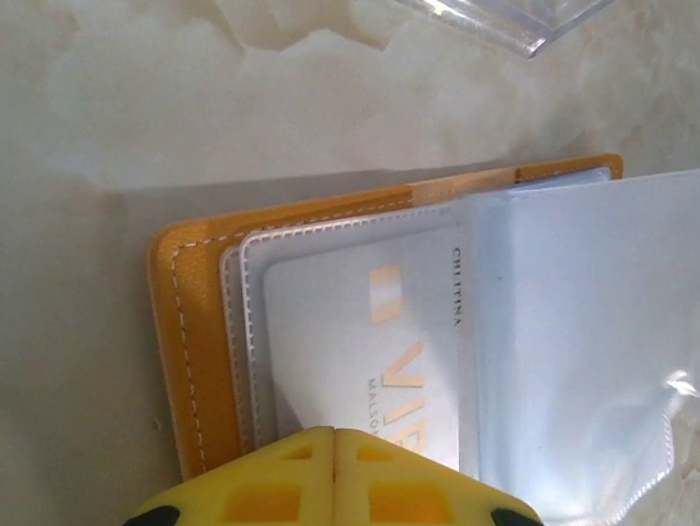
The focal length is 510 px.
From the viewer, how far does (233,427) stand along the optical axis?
86mm

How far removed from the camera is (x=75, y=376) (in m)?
0.074

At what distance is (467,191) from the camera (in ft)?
0.397

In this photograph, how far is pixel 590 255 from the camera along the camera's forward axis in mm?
127

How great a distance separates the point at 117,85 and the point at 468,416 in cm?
10.2

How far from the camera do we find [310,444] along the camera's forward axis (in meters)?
0.083

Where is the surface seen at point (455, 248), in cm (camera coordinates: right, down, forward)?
(2.4, -0.3, 11.6)

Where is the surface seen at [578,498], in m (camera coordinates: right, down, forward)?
(0.059, 0.060, 0.129)

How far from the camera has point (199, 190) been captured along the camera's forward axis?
0.084 m

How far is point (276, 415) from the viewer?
0.090 metres

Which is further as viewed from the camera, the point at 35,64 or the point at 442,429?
the point at 442,429

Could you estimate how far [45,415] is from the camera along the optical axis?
7.1 centimetres

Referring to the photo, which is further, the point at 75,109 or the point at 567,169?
the point at 567,169

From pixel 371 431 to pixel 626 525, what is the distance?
0.180m

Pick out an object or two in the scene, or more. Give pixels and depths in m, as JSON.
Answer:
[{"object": "whitish credit card", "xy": [351, 331], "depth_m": 0.097}]

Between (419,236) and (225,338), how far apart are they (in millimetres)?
47

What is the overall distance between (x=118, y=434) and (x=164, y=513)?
0.023 metres
